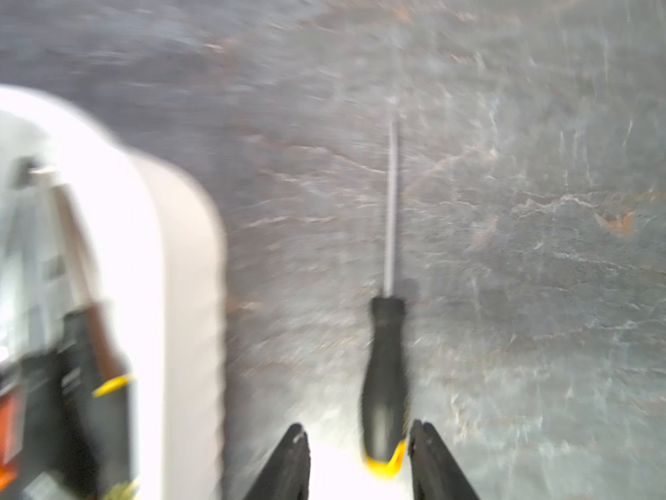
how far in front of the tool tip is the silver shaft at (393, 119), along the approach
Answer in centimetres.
15.4 cm
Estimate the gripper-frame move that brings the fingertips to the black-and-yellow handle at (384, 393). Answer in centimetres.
Right: 1.4 cm, down: 3.7 cm and forward: 5.4 cm
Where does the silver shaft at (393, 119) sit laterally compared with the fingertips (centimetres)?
Right: 2.2 cm
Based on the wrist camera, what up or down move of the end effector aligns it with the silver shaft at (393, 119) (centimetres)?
Up: 8.0 cm
